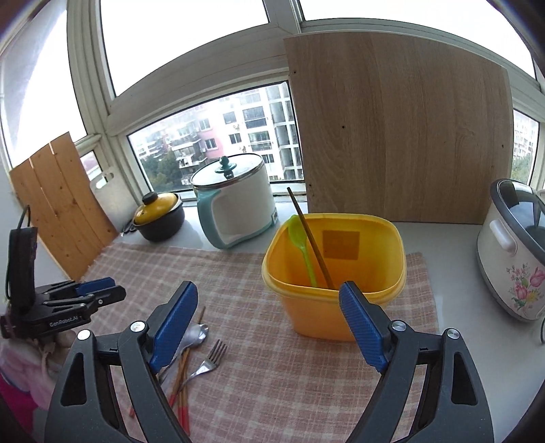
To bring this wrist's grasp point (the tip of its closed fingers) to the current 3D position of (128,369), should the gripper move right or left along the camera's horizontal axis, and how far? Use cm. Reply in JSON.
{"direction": "left", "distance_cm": 5.0}

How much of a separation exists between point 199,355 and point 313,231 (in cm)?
25.2

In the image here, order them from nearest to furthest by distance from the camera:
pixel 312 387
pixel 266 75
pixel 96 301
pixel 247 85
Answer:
pixel 96 301 → pixel 312 387 → pixel 266 75 → pixel 247 85

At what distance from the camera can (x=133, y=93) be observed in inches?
17.74

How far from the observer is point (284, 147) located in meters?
0.537

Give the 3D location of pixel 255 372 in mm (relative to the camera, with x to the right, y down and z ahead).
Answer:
(-17, 198, 235)

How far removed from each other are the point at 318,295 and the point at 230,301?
0.711 ft

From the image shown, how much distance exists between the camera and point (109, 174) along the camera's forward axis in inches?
23.58

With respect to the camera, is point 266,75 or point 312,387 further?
point 266,75

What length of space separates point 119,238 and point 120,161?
0.295 metres

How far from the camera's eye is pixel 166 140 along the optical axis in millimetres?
609

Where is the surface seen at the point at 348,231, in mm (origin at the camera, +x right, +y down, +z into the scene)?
(100, 5, 249)

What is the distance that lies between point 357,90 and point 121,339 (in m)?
0.446

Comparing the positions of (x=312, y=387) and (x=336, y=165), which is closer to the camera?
(x=312, y=387)

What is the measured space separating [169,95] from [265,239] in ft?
1.507

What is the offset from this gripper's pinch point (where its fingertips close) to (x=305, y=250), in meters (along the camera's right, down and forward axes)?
(0.043, -0.008, 0.122)

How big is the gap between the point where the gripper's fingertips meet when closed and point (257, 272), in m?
0.259

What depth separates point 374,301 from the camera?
148mm

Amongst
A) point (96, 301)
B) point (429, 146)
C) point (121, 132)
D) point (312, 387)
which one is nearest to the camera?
point (96, 301)

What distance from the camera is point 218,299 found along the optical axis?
1.144 ft

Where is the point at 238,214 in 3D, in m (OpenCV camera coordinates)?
(-0.060, -0.025, 0.416)

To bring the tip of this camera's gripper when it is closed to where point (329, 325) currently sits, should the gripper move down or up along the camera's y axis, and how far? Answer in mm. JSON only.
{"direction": "down", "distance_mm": 75}

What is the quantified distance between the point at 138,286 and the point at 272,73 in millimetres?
573

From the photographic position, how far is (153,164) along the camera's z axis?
68.5 centimetres

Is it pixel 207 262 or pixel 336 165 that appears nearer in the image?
pixel 336 165

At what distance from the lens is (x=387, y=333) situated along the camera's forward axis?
68mm

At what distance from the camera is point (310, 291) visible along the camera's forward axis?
0.555 feet
